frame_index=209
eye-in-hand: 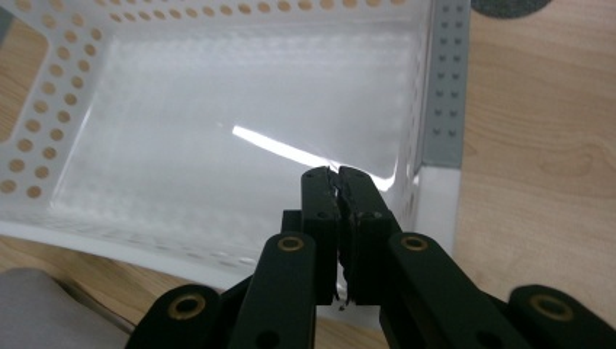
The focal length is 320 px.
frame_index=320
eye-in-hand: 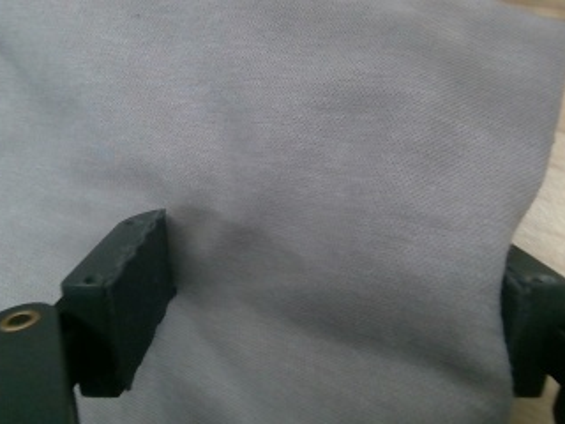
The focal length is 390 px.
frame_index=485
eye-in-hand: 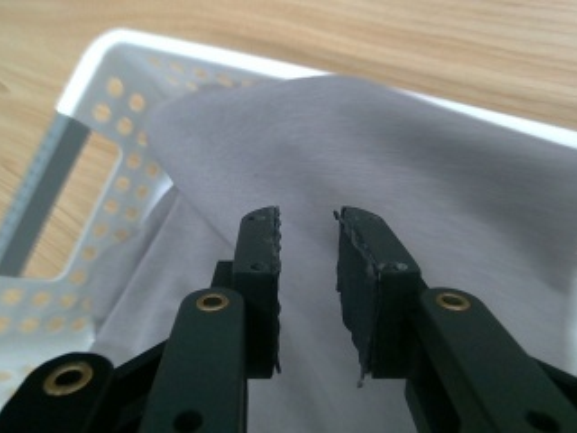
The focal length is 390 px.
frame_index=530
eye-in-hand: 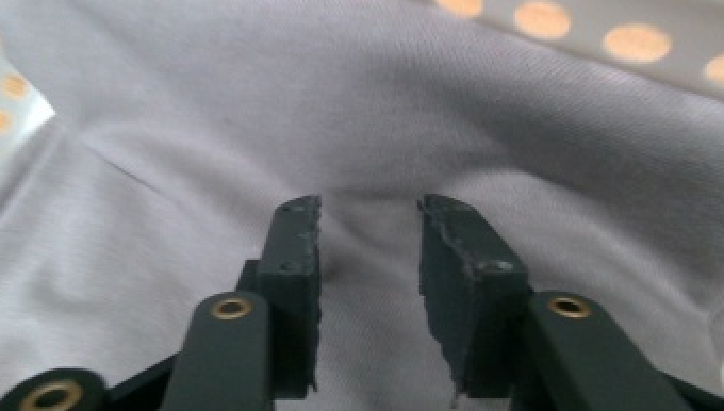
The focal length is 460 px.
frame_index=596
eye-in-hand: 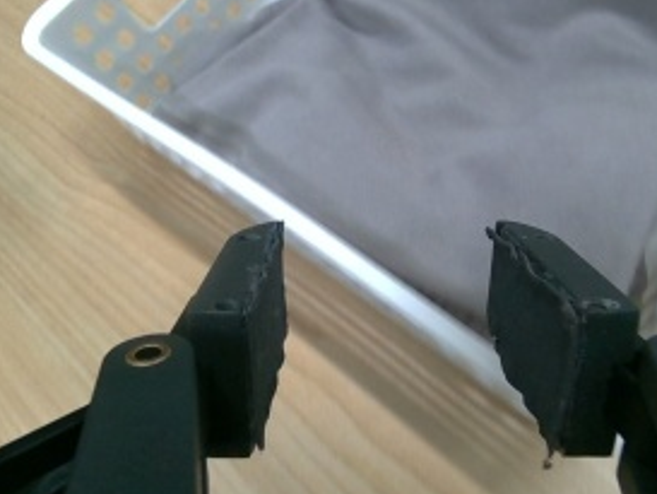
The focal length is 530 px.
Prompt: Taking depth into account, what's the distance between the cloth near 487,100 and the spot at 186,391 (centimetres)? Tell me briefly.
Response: 18.3cm or so.

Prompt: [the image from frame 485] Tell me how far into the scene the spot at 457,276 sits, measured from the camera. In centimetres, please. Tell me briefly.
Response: 16.7cm or so.

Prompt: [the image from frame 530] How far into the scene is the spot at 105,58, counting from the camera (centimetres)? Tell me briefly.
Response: Somewhere near 12.7cm.

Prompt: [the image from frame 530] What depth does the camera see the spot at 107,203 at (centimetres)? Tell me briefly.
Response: 13.6cm, roughly.

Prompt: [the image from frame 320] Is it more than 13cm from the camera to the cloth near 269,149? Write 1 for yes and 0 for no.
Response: 0

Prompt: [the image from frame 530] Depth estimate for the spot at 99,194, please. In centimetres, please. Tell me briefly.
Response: Around 13.8cm.

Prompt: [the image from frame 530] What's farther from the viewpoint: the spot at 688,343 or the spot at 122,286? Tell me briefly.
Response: The spot at 122,286 lies farther out.

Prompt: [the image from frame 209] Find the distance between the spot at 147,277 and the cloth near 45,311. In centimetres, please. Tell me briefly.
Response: Close to 4.9cm.

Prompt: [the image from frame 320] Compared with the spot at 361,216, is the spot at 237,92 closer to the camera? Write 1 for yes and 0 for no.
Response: 0

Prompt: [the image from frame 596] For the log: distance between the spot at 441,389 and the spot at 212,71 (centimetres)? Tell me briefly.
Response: My estimate is 17.5cm.

